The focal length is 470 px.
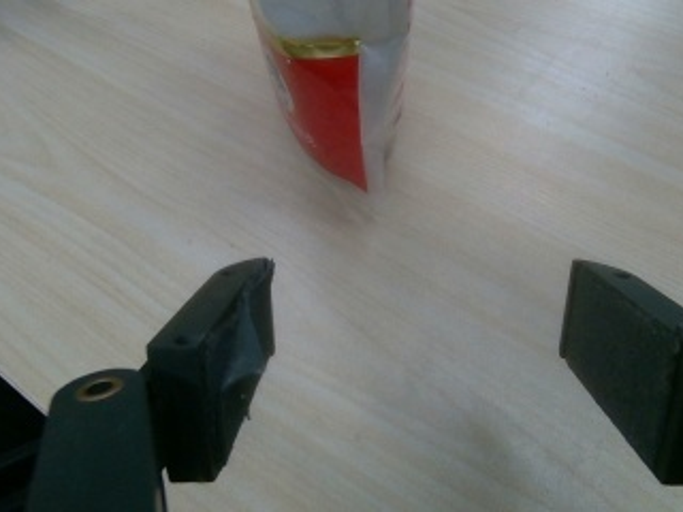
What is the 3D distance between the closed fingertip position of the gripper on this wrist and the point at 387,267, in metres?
0.05

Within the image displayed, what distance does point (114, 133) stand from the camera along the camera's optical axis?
206 millimetres

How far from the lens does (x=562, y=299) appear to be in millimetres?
149

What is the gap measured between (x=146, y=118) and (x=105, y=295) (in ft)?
0.29

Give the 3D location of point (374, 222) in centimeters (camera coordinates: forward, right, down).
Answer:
(17.2, 1.3, -1.2)

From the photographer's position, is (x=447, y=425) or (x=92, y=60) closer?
(x=447, y=425)

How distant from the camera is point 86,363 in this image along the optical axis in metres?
0.15

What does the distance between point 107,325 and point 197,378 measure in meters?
0.10

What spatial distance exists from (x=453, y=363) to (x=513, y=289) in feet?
0.11

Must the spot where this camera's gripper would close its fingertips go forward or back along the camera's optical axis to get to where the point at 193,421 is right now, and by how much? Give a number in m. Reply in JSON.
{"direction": "back", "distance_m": 0.044}

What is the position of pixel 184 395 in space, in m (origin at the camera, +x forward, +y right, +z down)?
(0.067, -0.022, 0.020)

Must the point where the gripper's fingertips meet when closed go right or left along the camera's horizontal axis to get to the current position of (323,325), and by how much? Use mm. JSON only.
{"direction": "left", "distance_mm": 23}

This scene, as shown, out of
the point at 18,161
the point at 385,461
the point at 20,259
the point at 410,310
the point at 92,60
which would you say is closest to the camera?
the point at 385,461

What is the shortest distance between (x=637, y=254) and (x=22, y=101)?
0.27 meters

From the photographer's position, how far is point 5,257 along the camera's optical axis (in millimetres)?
173

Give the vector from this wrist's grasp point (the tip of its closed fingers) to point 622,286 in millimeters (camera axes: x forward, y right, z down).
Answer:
(-31, 34, -1)

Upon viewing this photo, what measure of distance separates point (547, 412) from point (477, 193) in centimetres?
8.4

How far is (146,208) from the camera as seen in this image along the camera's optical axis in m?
0.18

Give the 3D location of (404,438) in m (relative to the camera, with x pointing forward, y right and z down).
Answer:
(0.129, 0.018, 0.051)

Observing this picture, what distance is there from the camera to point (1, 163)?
0.653 ft

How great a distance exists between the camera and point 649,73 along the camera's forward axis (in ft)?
0.69

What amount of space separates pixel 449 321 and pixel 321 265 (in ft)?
0.16

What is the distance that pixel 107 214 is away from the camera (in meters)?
0.18

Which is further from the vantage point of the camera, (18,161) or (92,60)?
(92,60)

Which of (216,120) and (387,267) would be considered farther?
(216,120)

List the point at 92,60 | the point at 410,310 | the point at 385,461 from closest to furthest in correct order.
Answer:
the point at 385,461, the point at 410,310, the point at 92,60

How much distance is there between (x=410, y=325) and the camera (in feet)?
0.48
